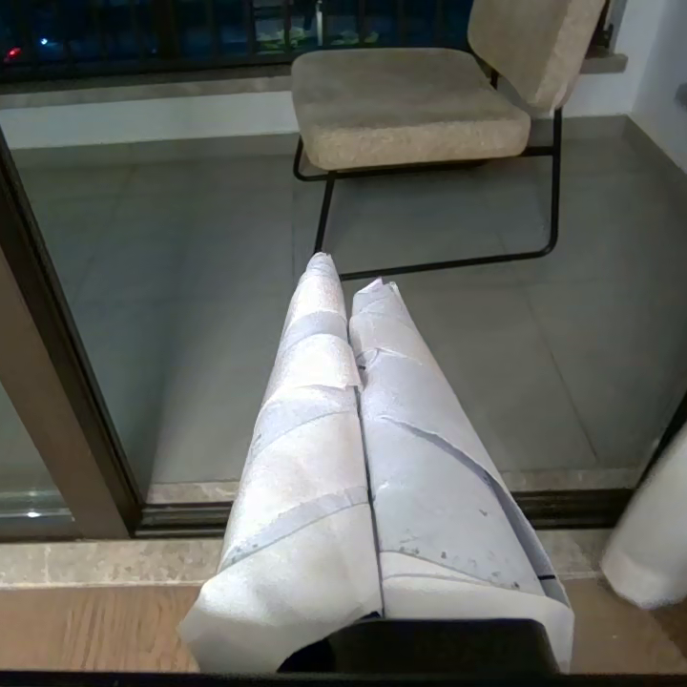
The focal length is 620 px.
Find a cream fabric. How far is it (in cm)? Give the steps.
Position in the image: (400, 106)
Endpoints: (296, 112), (504, 97)
Size in the image = √((504 − 296)² + (112 − 97)²) = 209 px
Physical size ≈ 52.0 cm
Distance from the camera = focal length × physical size ÷ size in the image = 620 × 52.0 ÷ 209 = 154.3 cm
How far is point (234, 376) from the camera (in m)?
1.452
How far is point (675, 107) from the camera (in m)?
1.963
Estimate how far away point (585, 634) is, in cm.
95.7
